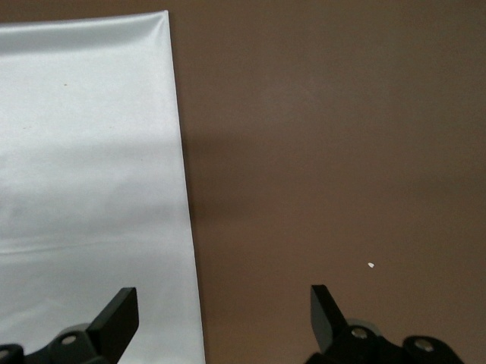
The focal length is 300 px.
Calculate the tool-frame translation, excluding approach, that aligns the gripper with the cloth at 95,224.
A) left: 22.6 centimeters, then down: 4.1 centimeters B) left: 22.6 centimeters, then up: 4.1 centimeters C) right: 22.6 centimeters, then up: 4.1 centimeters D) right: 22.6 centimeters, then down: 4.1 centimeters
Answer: A) left: 22.6 centimeters, then down: 4.1 centimeters
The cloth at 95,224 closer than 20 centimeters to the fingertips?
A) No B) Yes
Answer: A) No
